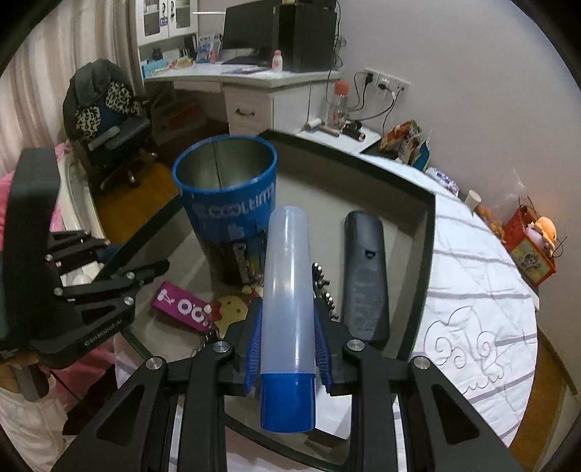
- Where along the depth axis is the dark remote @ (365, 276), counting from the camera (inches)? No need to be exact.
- The camera is 7 inches from the dark remote @ (365, 276).
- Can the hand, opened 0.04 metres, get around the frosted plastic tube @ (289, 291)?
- Yes
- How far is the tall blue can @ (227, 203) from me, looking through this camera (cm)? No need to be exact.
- It's roughly 11 centimetres from the lens.
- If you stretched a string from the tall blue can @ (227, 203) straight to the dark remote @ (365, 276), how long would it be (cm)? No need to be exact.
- Straight line: 14 centimetres.
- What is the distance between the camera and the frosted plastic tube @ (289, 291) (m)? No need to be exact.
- 0.11 metres or so.
